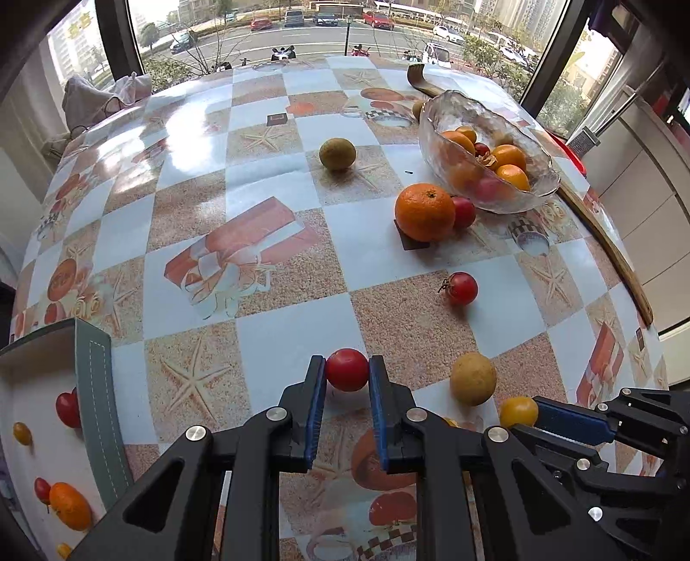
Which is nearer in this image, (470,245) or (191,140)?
(470,245)

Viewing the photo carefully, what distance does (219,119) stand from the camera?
213 mm

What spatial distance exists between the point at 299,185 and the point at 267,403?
0.145 metres

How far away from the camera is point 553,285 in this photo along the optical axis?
168 millimetres

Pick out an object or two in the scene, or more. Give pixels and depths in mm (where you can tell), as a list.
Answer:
- red cherry tomato [346,369]: 112 mm
- white box [35,380]

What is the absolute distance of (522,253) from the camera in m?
0.176

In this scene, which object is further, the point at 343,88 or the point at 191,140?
the point at 343,88

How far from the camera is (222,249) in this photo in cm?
15.5

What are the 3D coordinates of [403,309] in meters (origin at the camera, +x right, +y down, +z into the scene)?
(0.032, 0.008, 0.150)

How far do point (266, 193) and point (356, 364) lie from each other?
13.5cm

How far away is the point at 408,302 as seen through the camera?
152 mm

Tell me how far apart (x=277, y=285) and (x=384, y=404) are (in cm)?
9.3

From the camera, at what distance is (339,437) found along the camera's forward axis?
121 mm

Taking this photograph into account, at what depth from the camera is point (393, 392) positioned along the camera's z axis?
0.092 metres

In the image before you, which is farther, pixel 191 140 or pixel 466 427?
pixel 191 140

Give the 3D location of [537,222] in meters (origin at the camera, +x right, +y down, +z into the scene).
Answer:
(0.175, -0.067, 0.193)

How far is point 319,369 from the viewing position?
0.108 meters

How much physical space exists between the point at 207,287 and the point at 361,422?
0.117 m
